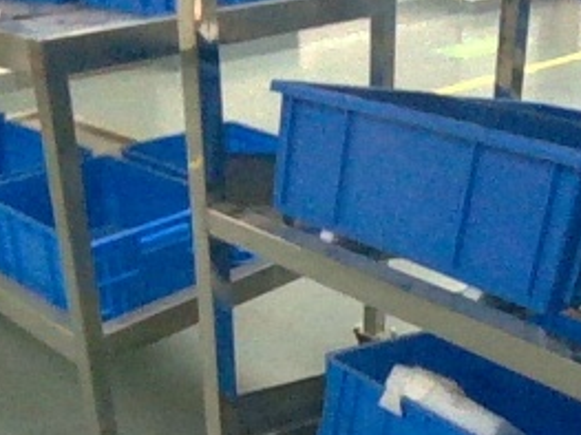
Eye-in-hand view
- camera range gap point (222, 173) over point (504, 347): 35 centimetres
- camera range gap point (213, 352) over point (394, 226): 26 centimetres
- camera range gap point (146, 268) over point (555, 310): 66 centimetres
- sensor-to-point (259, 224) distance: 119 centimetres
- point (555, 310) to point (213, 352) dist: 57 centimetres
